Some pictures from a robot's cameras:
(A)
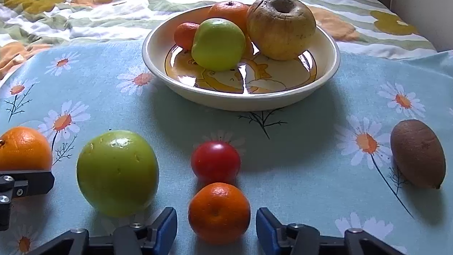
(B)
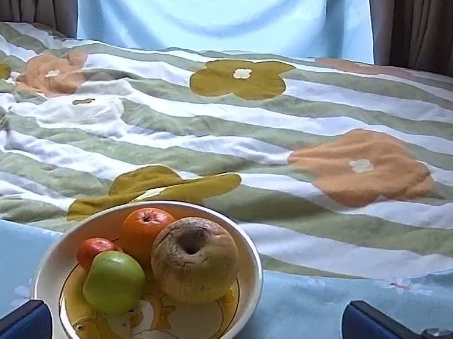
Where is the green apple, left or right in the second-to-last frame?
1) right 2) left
2) left
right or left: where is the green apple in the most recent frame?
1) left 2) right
1) left
